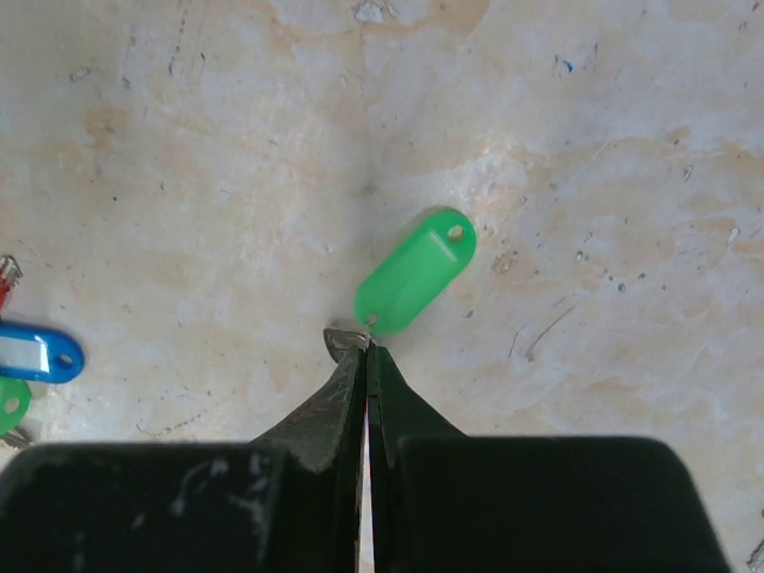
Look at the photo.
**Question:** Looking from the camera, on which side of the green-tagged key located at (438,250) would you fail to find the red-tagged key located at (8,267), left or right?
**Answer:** right

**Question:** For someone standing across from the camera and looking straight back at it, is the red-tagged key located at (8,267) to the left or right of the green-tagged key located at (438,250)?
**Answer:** right

